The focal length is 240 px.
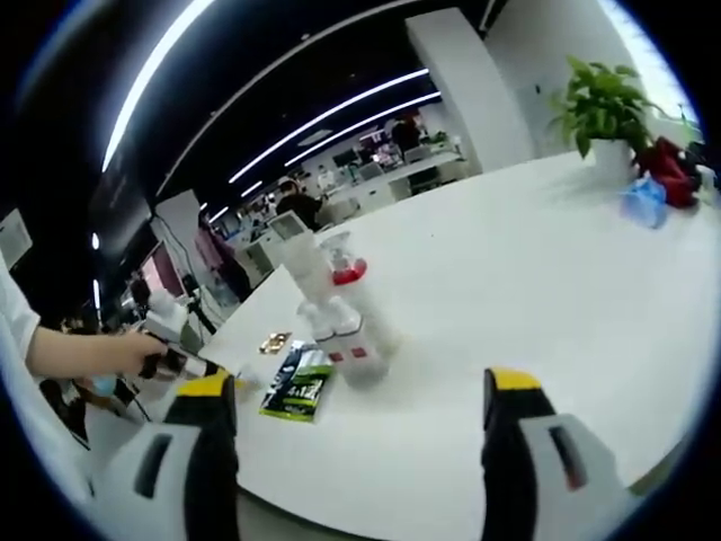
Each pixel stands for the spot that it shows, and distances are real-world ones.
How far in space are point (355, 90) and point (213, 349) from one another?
4.604m

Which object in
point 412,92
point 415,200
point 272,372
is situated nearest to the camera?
point 272,372

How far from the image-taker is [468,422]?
0.166 meters

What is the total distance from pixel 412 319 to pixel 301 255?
0.611ft

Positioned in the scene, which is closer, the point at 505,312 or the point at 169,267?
the point at 505,312

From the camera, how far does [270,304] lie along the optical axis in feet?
2.173

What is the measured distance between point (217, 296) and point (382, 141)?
4.320 m

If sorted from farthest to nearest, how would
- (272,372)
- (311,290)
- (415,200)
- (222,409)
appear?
(415,200) → (272,372) → (311,290) → (222,409)

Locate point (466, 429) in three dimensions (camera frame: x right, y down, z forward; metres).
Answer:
(0.097, 0.144, 0.159)

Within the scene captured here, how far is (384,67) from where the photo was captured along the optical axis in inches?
112.67

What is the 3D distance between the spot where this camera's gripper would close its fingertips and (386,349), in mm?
173

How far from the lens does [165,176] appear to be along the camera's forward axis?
2.824m

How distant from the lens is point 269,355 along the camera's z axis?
1.378 feet

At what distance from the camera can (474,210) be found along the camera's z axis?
0.595 m

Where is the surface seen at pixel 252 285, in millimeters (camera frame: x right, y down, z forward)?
(-1703, 264, 3541)

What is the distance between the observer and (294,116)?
363.0cm

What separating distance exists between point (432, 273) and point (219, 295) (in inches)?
153.09

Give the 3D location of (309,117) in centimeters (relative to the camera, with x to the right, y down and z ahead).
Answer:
(-96.4, -296.7, 386.5)

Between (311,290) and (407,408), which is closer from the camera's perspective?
(407,408)

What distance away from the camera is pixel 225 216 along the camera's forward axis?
14.931ft

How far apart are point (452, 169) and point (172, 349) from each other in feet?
10.911

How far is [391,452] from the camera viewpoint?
0.564 feet

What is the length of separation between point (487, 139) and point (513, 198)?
2.186m

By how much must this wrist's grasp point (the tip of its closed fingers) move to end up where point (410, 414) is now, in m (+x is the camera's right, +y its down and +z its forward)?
(0.042, 0.092, 0.076)

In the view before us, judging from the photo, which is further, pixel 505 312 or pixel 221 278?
pixel 221 278

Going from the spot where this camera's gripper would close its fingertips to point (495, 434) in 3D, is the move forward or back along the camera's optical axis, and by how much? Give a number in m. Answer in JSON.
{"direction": "back", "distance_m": 0.069}

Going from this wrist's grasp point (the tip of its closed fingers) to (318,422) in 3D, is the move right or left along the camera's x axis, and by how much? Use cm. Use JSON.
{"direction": "left", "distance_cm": 6.0}
